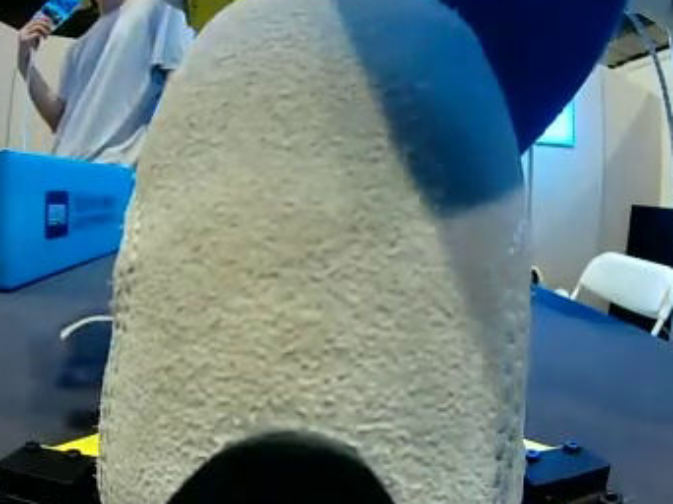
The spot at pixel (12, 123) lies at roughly 71.8 inches from the camera.
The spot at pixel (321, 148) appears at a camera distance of 1.9 inches.
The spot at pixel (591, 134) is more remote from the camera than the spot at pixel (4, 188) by 71.6 inches.
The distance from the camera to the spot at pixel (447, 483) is 1.8 inches.
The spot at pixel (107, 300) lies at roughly 13.2 inches from the camera.
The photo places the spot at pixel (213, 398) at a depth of 1.8 inches.
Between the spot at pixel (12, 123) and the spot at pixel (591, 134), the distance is 136.2 inches.
